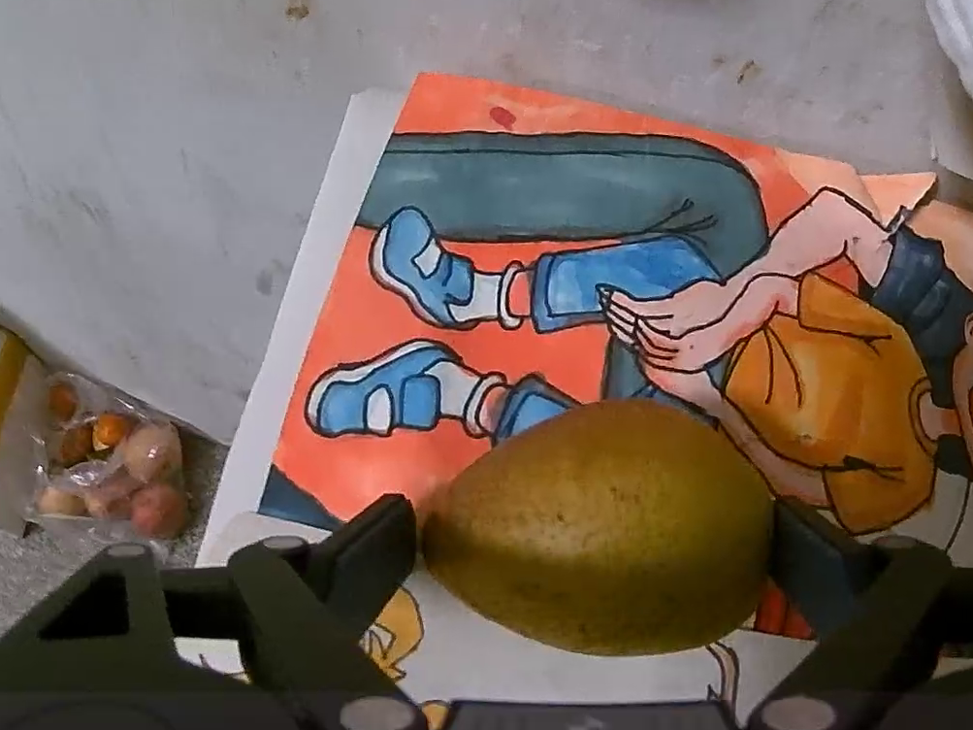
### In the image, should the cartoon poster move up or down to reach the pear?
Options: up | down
down

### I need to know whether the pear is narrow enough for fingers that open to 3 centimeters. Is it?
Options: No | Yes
No

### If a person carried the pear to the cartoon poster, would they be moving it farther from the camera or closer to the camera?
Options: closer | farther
farther

